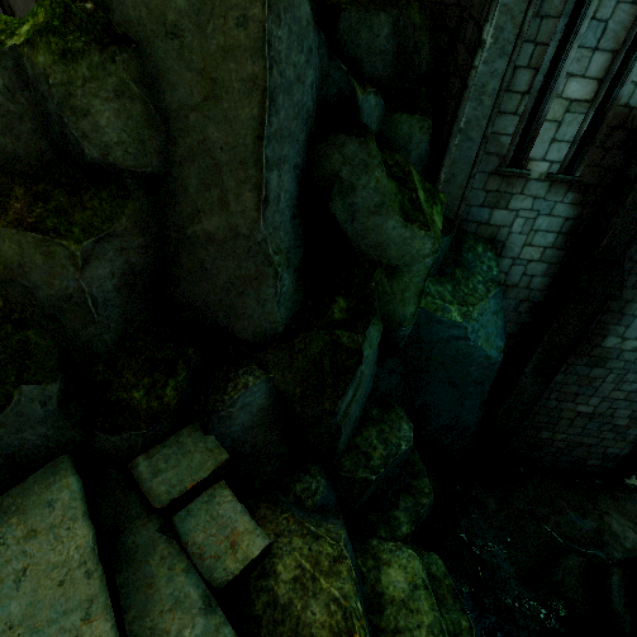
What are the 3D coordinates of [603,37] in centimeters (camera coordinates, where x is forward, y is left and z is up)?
(538, -398, 393)

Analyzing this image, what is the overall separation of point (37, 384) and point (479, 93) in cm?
633

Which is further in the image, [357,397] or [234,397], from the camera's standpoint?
[357,397]

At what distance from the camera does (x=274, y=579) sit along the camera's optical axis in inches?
164

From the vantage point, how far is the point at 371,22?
5.40m

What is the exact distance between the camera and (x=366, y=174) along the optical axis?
463cm

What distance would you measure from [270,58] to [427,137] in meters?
3.56

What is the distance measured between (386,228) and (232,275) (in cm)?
204

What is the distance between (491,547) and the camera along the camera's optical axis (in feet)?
35.2

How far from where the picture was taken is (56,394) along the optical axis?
11.7ft

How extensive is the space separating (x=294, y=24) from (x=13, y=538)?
16.2 feet

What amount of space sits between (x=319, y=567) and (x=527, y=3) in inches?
275

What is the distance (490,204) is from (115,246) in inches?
253

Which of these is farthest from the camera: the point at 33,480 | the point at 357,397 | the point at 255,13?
the point at 357,397

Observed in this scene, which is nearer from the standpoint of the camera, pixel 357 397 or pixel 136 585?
pixel 136 585

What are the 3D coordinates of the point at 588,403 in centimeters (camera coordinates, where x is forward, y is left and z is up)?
(1049, -708, -220)

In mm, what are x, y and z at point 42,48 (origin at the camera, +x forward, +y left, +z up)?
(3119, 2127, 2090)

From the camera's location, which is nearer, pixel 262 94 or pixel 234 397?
pixel 262 94

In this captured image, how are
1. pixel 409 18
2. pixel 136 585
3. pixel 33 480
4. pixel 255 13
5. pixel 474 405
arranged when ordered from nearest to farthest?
pixel 255 13 → pixel 136 585 → pixel 33 480 → pixel 409 18 → pixel 474 405

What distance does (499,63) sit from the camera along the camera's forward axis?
17.4ft

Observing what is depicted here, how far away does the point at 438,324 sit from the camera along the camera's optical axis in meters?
7.04

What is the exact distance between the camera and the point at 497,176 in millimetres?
6996

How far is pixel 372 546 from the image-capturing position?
5.24 m
